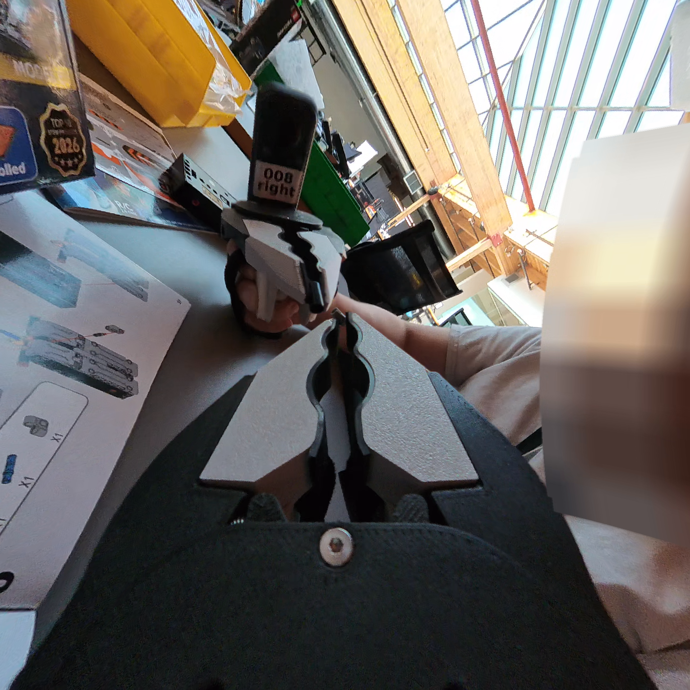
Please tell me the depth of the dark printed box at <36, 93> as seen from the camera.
Looks like 12.3 cm.
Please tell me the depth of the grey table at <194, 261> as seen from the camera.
Looks like 26.7 cm.
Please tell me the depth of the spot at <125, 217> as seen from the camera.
Looks like 21.7 cm.
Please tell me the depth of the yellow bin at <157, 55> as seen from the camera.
Looks like 30.6 cm.
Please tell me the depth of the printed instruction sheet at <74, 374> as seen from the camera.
Looks like 13.5 cm.
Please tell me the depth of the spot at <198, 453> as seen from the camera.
Looks like 7.0 cm.
